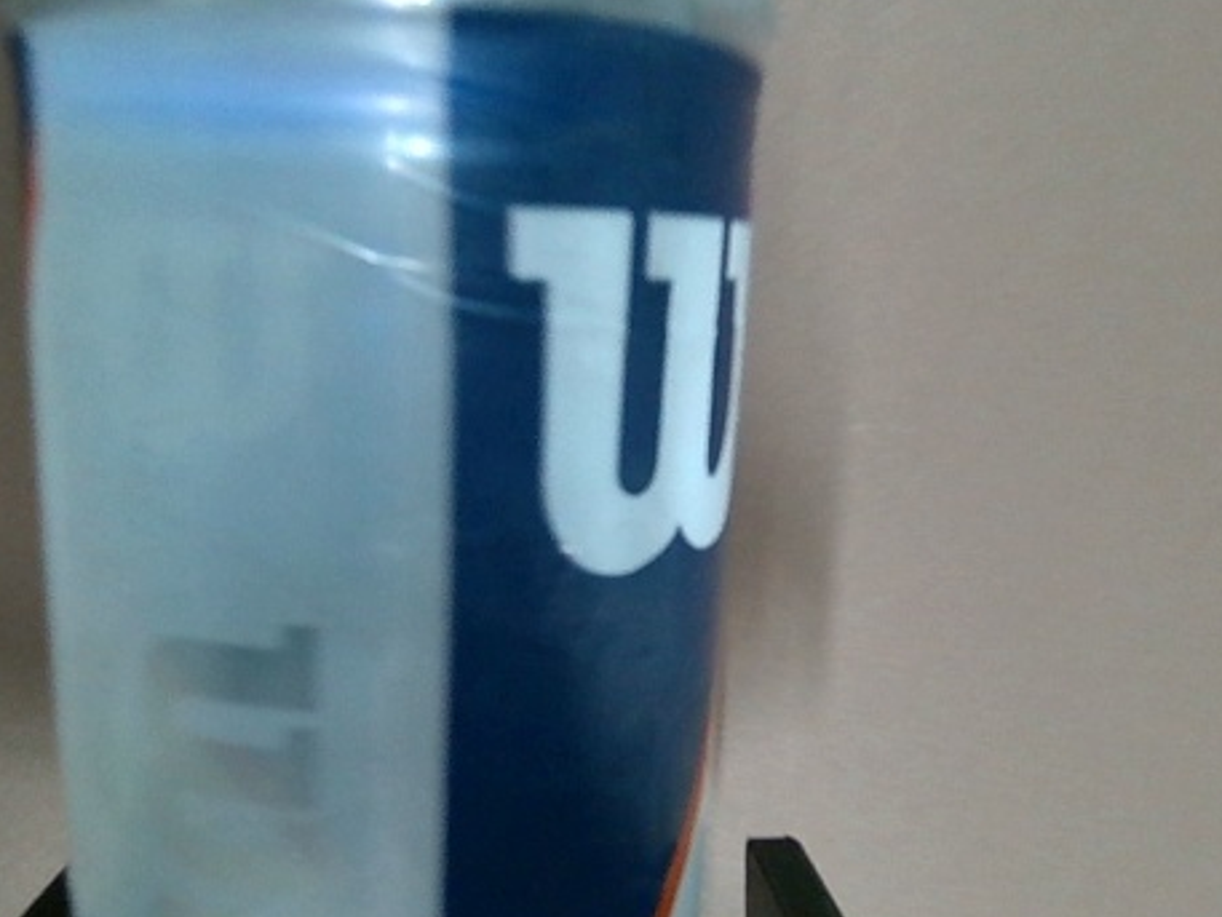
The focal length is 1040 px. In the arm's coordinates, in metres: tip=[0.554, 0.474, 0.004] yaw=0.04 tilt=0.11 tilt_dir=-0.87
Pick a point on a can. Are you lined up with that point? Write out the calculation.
Can: at (373, 506)
Where the gripper would land: (443, 859)
Error right in the image ≈ -0.006 m
Error up in the image ≈ 0.069 m
Image right, in the arm's axes = (cos(yaw), sin(yaw)) = (cos(0.04), sin(0.04)) = (0.999, 0.040)
Image up, in the arm's axes = (-sin(yaw), cos(yaw)) = (-0.040, 0.999)
Move = error right * image right + error up * image up = -0.006 * (0.999, 0.040) + 0.069 * (-0.040, 0.999) = (-0.009, 0.069) m
Target = tip + move = (0.554, 0.474) + (-0.009, 0.069) = (0.545, 0.543) m
Distance to move = sqrt((-0.009)^2 + 0.069^2) = 0.070 m
Lined up (within 0.02 m)? 0.070 >= 0.02, so no
